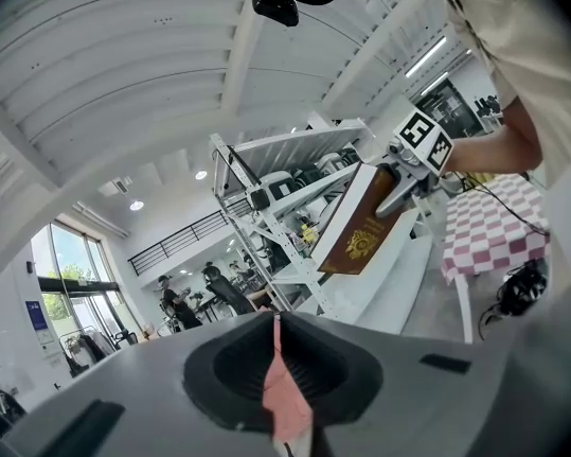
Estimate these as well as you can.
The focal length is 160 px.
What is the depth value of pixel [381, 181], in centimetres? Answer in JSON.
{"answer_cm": 28.8}
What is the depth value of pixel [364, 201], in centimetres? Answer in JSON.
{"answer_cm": 30.1}
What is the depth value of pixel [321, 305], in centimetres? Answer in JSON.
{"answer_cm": 78.9}
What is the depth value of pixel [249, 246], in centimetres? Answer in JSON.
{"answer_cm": 130.0}
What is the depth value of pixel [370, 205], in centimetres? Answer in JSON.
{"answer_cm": 30.3}
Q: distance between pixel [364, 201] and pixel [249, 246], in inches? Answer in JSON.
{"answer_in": 44.0}
